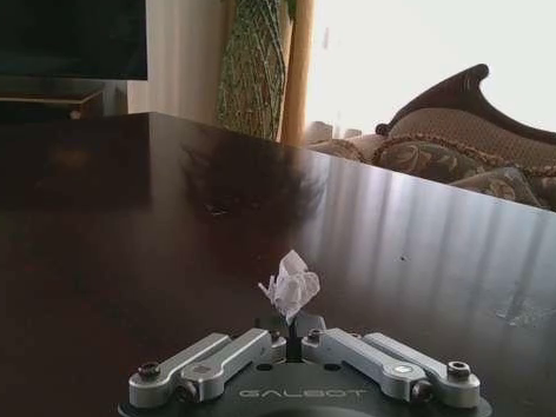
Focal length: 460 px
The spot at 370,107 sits 2.52 m from the camera.
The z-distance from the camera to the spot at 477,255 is 0.32 m.
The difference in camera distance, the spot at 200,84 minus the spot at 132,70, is 0.60 m.
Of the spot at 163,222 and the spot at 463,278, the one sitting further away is the spot at 163,222.
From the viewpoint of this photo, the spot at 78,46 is 2.17 m away.
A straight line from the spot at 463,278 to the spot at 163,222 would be 0.21 m long.
